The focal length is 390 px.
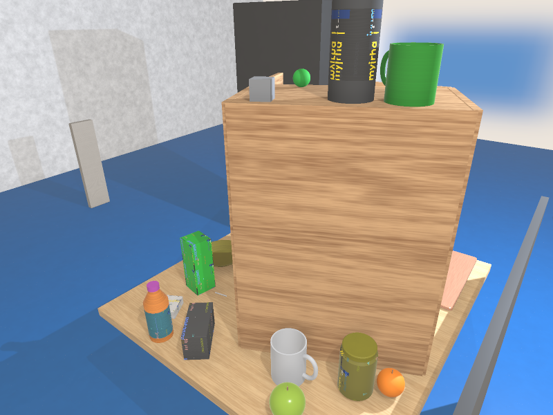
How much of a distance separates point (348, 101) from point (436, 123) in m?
0.16

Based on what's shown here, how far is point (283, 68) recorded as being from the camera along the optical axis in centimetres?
208.0

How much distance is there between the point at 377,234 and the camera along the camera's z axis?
0.79 metres

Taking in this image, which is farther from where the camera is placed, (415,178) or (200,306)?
(200,306)

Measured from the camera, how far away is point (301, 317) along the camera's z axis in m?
0.92

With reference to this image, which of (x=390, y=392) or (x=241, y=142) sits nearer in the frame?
(x=241, y=142)

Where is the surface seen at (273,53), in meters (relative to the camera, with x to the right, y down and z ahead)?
(-0.017, -0.822, 2.088)

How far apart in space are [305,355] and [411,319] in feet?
0.81

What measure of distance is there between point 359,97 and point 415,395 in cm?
65.8

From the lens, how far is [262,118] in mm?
731

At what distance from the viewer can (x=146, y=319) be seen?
99.8 cm

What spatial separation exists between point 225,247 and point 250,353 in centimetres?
50.6

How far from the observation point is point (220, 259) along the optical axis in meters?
1.37

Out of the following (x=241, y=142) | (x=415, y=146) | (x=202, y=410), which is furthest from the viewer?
(x=202, y=410)

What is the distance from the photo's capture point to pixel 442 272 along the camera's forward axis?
792 mm

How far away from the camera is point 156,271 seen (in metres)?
2.35

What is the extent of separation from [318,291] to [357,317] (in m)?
0.11

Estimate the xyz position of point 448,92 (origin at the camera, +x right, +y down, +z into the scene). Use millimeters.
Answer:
(359, -239, 813)

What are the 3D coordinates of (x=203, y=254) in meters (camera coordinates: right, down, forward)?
(-0.216, 0.140, 1.156)

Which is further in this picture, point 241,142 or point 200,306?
point 200,306

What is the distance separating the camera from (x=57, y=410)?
151.8 cm

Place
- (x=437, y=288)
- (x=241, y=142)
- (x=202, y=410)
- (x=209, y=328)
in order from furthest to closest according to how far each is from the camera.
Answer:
(x=202, y=410), (x=209, y=328), (x=437, y=288), (x=241, y=142)

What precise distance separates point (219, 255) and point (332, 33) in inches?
35.30
